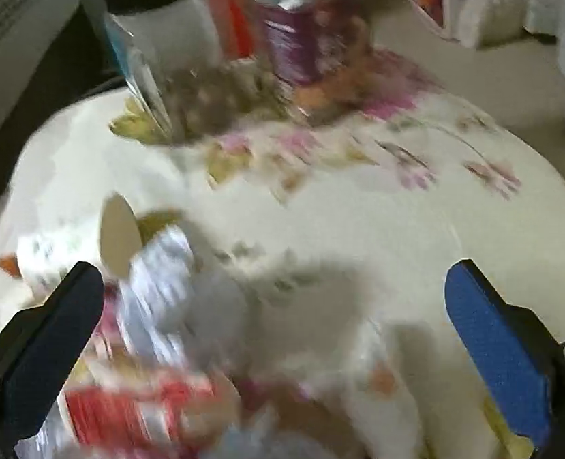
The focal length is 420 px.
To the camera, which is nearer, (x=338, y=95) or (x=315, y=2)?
(x=315, y=2)

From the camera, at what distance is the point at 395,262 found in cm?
27.3

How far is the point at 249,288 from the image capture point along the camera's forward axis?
28.2 centimetres

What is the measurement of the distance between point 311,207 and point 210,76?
0.167m

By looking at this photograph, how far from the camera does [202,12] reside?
0.984 ft

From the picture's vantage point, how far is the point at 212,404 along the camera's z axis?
0.637 ft

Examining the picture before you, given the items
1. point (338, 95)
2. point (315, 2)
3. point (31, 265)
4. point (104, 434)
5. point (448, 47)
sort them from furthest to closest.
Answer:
point (448, 47), point (338, 95), point (315, 2), point (31, 265), point (104, 434)

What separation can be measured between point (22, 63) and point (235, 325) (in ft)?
2.434

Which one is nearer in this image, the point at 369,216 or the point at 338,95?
the point at 369,216

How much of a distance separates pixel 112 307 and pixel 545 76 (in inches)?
35.71

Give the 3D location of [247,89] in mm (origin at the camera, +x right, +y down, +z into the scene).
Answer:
(-34, -136, 395)

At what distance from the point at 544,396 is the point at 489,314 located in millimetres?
28

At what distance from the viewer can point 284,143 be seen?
360 mm

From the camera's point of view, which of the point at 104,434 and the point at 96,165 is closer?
the point at 104,434

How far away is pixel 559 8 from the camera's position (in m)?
0.697

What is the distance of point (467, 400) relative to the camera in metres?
0.208

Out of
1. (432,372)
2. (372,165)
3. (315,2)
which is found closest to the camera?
(432,372)

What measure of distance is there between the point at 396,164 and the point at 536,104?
585mm

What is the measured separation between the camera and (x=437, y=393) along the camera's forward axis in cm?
21.5

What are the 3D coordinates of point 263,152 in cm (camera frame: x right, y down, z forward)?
(-1.6, -6.6, 35.7)

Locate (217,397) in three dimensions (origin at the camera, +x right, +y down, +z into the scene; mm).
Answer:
(-32, 86, 199)

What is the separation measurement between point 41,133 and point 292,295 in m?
0.388

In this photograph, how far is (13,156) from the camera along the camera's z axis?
643mm
